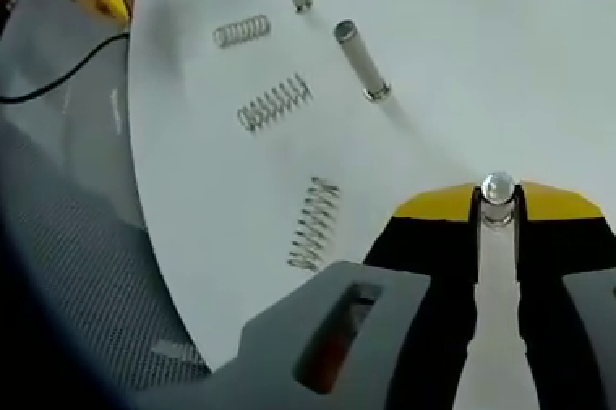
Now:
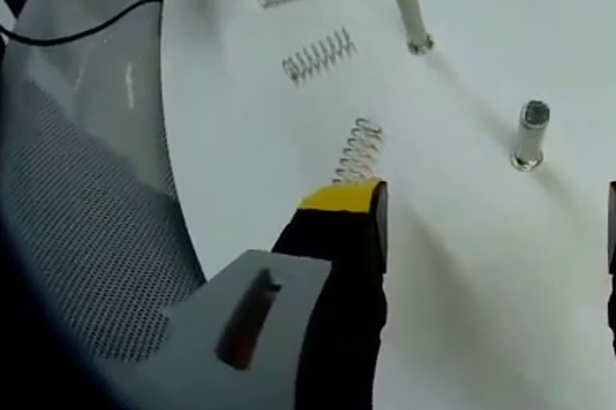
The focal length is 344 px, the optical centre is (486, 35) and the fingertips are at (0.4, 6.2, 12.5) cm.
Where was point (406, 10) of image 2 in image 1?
[354, 59]
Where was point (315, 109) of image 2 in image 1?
[272, 163]
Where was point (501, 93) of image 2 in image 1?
[463, 133]
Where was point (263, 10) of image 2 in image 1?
[221, 50]
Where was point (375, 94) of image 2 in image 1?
[331, 147]
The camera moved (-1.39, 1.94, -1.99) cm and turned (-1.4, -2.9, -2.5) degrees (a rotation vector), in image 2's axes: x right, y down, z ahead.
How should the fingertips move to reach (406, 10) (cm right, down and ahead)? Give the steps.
In image 1: (354, 59)
Lens distortion: small
Without the rotation = (354, 59) rotated by (1.4, 2.9, 2.5) degrees = (373, 45)
Parallax in y = 45 - 10 = 35 px
Pixels from centre = 45 - 35 = 10 px
Depth = (focal length * move down - pixels from centre * move ahead) / parallax = (344 * 1.94 - 10 * (-1.99)) / 35 = (667.36 - (-19.9)) / 35 = 687.26 / 35 = 19.6 cm
Right of the camera: about -4.7 cm
Down from the camera: about -1.5 cm
From the fingertips = (right, down, depth) - fingertips = (-4.7, -1.5, 19.6) - (0.4, 6.2, 12.5) = (-5.1, -7.7, 7.1) cm
Between the fingers? no
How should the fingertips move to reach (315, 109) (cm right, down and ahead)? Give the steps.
In image 1: (272, 163)
Lens distortion: too large to triangulate
Depth by eye: about 19.2 cm
Right of the camera: about -10.7 cm
Down from the camera: about 4.6 cm
From the fingertips = (right, down, depth) - fingertips = (-10.7, 4.6, 19.2) - (0.4, 6.2, 12.5) = (-11.1, -1.6, 6.7) cm
Between the fingers? no
